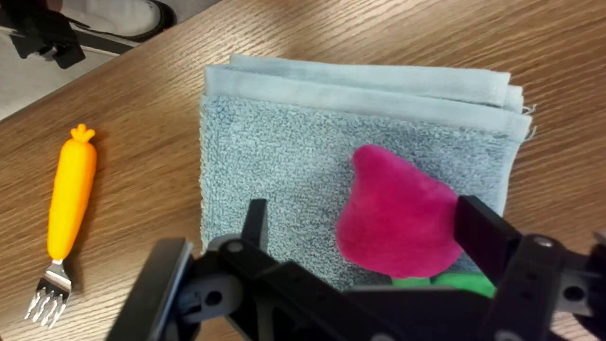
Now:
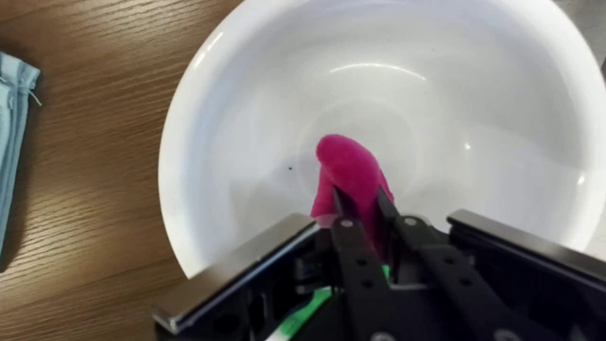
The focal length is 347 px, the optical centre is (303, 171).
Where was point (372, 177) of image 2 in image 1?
moved
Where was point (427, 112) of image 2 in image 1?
out of view
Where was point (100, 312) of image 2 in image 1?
out of view
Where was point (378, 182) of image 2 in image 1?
moved
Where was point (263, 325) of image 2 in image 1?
on the gripper
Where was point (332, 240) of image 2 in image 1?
on the gripper
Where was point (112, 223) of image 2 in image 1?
hidden
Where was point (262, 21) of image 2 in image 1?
out of view
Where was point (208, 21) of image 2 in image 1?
out of view
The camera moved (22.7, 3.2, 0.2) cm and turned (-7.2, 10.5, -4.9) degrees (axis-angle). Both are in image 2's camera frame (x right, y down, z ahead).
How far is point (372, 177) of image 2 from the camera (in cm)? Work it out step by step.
Match in image 1: it moved, so can't triangulate
Depth ≈ 16.3 cm
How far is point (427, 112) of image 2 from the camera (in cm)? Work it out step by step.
Match in image 1: out of view, so can't triangulate
Depth ≈ 22.1 cm
